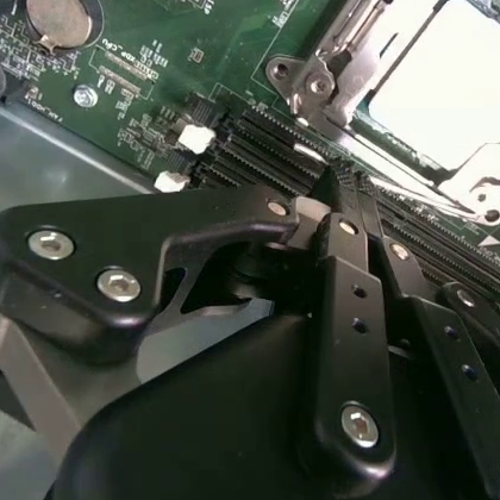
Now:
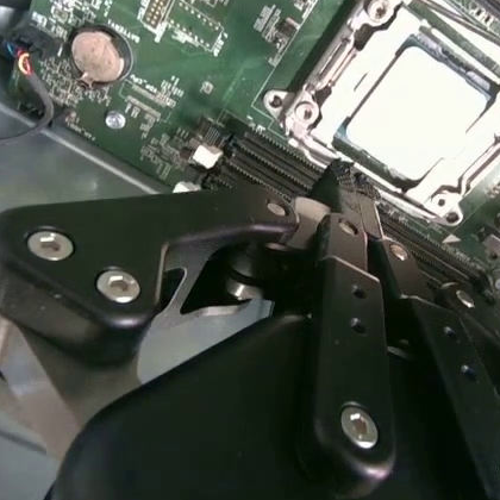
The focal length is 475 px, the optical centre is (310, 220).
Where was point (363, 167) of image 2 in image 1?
[388, 154]
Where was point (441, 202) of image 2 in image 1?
[480, 198]
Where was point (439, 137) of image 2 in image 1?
[484, 116]
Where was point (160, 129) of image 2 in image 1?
[139, 107]
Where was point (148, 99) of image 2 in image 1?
[124, 70]
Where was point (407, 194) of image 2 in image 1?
[440, 187]
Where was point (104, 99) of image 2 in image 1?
[71, 70]
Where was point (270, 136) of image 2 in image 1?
[274, 116]
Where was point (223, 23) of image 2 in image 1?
out of view
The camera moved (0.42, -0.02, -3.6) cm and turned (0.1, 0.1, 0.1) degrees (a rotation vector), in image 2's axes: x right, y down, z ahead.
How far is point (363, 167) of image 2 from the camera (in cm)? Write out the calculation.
Match in image 1: (388, 154)
Lens distortion: small
Corrected for the turn = (388, 154) rotated by (-0.1, -0.1, -0.1) degrees = (387, 155)
Disparity in x = 387 − 363 = 24 px
Pixels from centre = 387 − 310 = 77 px
Depth = (focal length × move right − pixels from centre × move ahead) ÷ disparity = (475 × 0.42 − 77 × (-3.6)) ÷ 24 = (199.5 − (-277.2)) ÷ 24 = 476.7 ÷ 24 = 19.9 cm
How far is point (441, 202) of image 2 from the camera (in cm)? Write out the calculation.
Match in image 1: (480, 198)
Lens distortion: small
Corrected for the turn = (480, 198) rotated by (-0.1, -0.1, -0.1) degrees = (479, 199)
Disparity in x = 479 − 441 = 38 px
Pixels from centre = 479 − 310 = 169 px
Depth = (focal length × move right − pixels from centre × move ahead) ÷ disparity = (475 × 0.42 − 169 × (-3.6)) ÷ 38 = (199.5 − (-608.4)) ÷ 38 = 807.9 ÷ 38 = 21.3 cm
